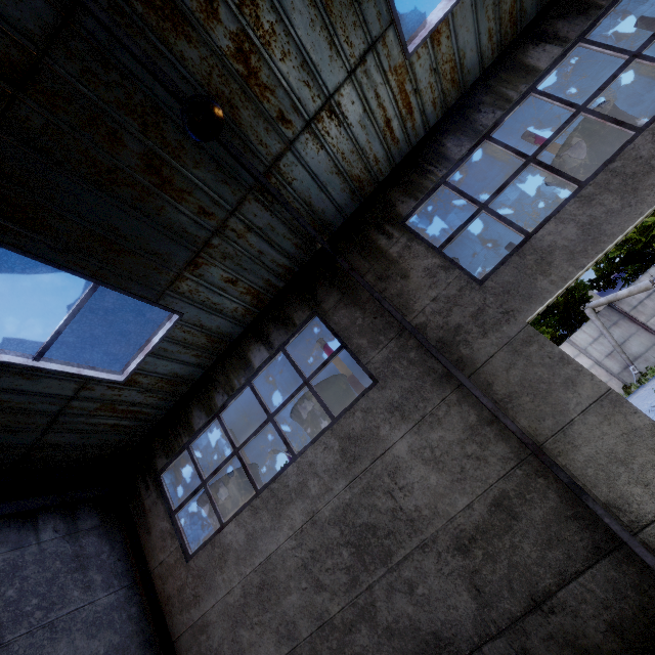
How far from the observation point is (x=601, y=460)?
4.39m

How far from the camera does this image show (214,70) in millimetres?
4242

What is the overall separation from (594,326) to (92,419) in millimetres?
23279

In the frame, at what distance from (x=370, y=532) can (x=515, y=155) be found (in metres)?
7.07

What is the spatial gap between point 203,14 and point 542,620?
8.65m

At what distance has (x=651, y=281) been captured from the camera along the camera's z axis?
55.6 feet

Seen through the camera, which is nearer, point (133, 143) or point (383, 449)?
point (133, 143)

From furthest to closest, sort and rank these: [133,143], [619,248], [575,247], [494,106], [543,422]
[619,248]
[494,106]
[575,247]
[543,422]
[133,143]

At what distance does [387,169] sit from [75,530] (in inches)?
395

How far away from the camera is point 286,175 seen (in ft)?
18.8

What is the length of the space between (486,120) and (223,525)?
957cm

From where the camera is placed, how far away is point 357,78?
17.4 ft

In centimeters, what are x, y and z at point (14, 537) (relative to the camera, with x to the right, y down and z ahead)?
(-585, 394, 613)

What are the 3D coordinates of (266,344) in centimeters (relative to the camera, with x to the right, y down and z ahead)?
(-135, 38, 728)

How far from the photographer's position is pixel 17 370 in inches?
214

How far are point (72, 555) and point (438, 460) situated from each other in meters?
7.44

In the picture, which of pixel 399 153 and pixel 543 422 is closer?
pixel 543 422

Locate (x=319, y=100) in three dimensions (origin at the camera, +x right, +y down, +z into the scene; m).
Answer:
(-0.12, -3.60, 5.20)

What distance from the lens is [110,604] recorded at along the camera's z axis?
6430 mm

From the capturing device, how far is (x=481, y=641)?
449cm

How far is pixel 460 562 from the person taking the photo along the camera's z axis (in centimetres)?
480

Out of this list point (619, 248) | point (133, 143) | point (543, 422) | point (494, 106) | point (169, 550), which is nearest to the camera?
point (133, 143)
